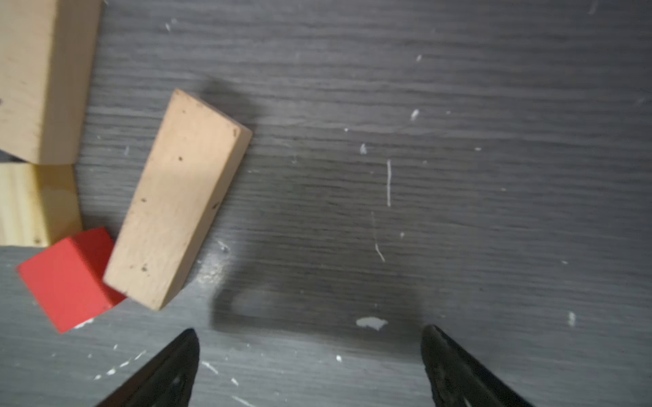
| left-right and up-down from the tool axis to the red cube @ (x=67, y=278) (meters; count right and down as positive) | (-0.095, -0.024) |
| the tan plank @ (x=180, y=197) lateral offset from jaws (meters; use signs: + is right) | -0.045 |
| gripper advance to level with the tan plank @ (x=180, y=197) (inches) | 0.4 |
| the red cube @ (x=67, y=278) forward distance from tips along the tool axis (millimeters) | 6 |
